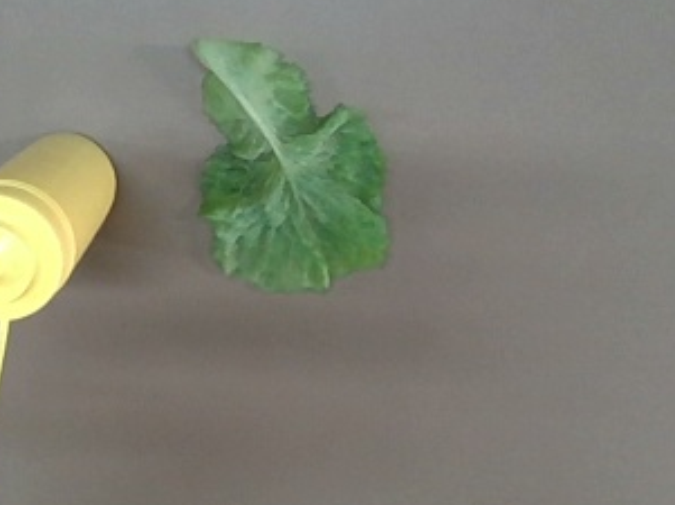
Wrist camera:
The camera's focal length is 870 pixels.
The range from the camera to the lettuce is 21 in.
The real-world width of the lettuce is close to 4 in.
